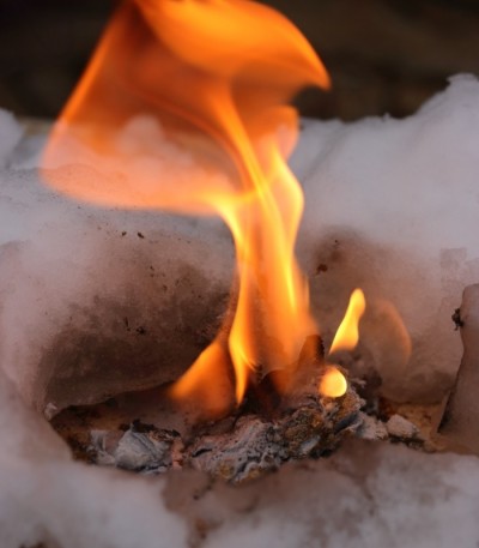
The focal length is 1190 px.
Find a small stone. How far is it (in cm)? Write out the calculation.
Location: (401, 428)
Edge pixels: (387, 422), (418, 435)
Size in pixels = sqrt((418 - 387)**2 + (435 - 422)**2) = 34 px
Real size ~ 1.5 cm
Distance from the camera = focal length * real size / size in pixels = 1190 * 1.5 / 34 = 52.5 cm
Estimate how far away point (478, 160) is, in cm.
58.7
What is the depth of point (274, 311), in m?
0.55
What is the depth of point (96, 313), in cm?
53.1
